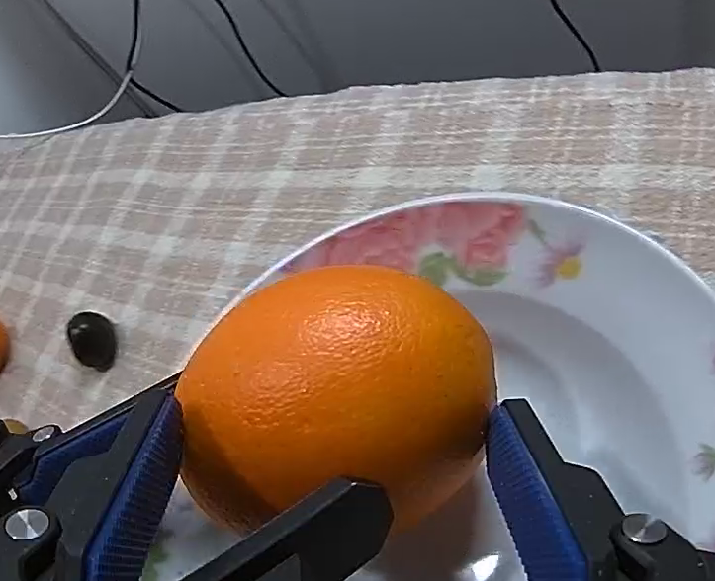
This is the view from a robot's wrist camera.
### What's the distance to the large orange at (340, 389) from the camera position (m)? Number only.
0.110

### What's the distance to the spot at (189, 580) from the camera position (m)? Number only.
0.083

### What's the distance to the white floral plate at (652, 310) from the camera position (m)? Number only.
0.136

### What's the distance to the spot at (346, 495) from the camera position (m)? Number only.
0.099

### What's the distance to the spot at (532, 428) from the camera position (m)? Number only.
0.106

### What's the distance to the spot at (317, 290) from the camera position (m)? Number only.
0.124

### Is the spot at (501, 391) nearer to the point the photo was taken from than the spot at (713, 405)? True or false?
false

